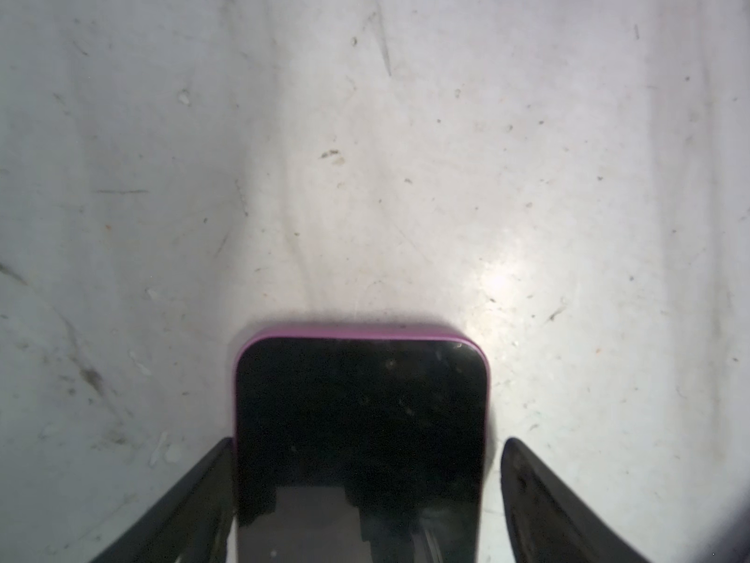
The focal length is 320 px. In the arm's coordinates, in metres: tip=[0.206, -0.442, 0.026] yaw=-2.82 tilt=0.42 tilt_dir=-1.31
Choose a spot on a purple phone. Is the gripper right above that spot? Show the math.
Purple phone: at (361, 409)
Spot straight below the gripper: (375, 456)
Gap right in the picture ~ -0.004 m
Gap up in the picture ~ 0.016 m
Picture right, in the arm's axes = (cos(yaw), sin(yaw)) = (cos(-2.82), sin(-2.82)) = (-0.949, -0.316)
Picture up, in the arm's axes = (-sin(yaw), cos(yaw)) = (0.316, -0.949)
Move = gap right * picture right + gap up * picture up = -0.004 * (-0.949, -0.316) + 0.016 * (0.316, -0.949) = (0.009, -0.014) m
Target = tip + move = (0.206, -0.442) + (0.009, -0.014) = (0.215, -0.456) m
Length of the move = sqrt(0.009**2 + (-0.014)**2) = 0.017 m
Lined up (within 0.02 m)? 0.017 < 0.02, so yes
